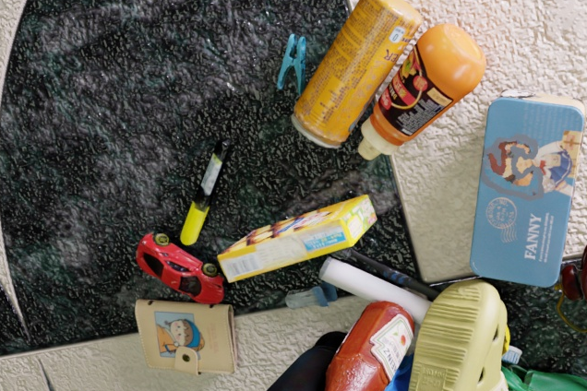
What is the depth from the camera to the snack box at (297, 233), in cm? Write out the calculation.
Opposite edges: (219, 264), (376, 214)
True size across the line of sight ≈ 16.2 cm
Size in the image = sqrt((376 - 219)^2 + (264 - 214)^2) = 165 px
Focal length ≈ 850 px
Depth = focal length * true size / size in the image = 850 * 16.2 / 165 = 83.5 cm
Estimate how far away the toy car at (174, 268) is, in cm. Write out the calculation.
Opposite edges: (137, 244), (224, 296)
True size across the line of sight ≈ 10.8 cm
Size in the image = sqrt((224 - 137)^2 + (296 - 244)^2) = 101 px
Depth = focal length * true size / size in the image = 850 * 10.8 / 101 = 90.9 cm
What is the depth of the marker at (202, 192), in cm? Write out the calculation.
Opposite edges: (223, 140), (186, 246)
True size across the line of sight ≈ 11.7 cm
Size in the image = sqrt((223 - 186)^2 + (246 - 140)^2) = 112 px
Depth = focal length * true size / size in the image = 850 * 11.7 / 112 = 88.8 cm
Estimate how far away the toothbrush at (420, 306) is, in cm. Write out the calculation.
Opposite edges: (322, 265), (521, 354)
True size across the line of sight ≈ 22.2 cm
Size in the image = sqrt((521 - 322)^2 + (354 - 265)^2) = 218 px
Depth = focal length * true size / size in the image = 850 * 22.2 / 218 = 86.6 cm
